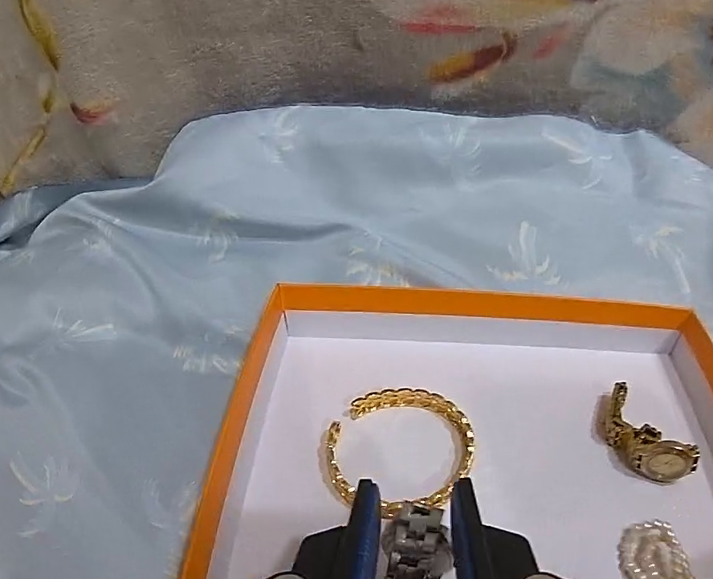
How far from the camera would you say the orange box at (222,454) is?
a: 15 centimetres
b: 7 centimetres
a: 15 centimetres
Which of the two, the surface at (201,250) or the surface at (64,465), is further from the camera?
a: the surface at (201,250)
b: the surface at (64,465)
a: the surface at (201,250)
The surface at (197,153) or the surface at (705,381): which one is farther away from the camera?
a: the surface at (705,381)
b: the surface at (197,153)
b: the surface at (197,153)
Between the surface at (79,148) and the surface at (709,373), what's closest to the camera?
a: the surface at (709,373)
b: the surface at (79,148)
a: the surface at (709,373)
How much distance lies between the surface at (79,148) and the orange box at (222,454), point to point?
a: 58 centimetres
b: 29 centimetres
b: 29 centimetres
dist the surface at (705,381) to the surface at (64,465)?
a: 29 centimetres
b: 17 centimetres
a: 29 centimetres
